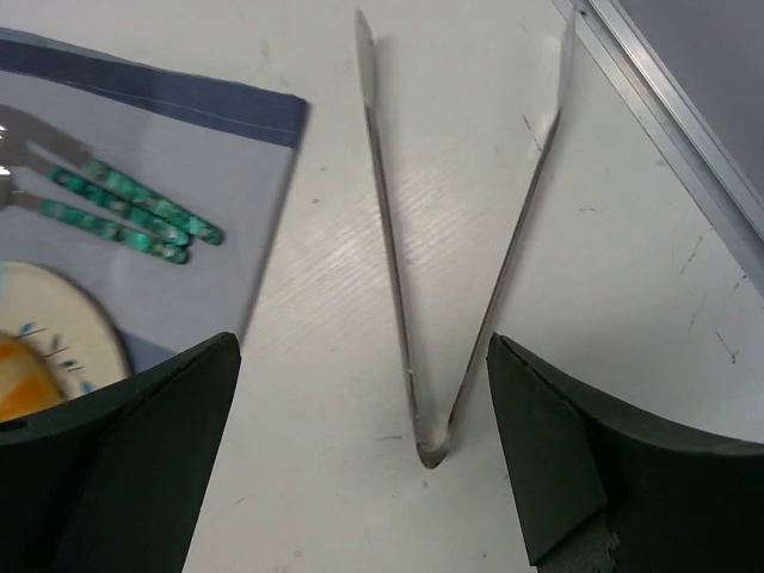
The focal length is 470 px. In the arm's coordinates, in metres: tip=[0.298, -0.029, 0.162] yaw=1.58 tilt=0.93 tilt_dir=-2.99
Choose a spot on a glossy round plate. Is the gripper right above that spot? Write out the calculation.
Glossy round plate: at (45, 313)
Spot straight below the gripper: (417, 326)
Gap right in the image ≈ -0.270 m
Gap up in the image ≈ 0.006 m
Image right, in the arm's axes = (cos(yaw), sin(yaw)) = (cos(1.58), sin(1.58)) = (-0.009, 1.000)
Image up, in the arm's axes = (-sin(yaw), cos(yaw)) = (-1.000, -0.009)
Move = gap right × image right + gap up × image up = -0.270 × (-0.009, 1.000) + 0.006 × (-1.000, -0.009) = (-0.004, -0.270) m
Target = tip + move = (0.298, -0.029) + (-0.004, -0.270) = (0.294, -0.299) m
Distance to move = √((-0.004)² + (-0.270)²) = 0.270 m
Lined up (within 0.02 m)? 0.270 ≥ 0.02, so no
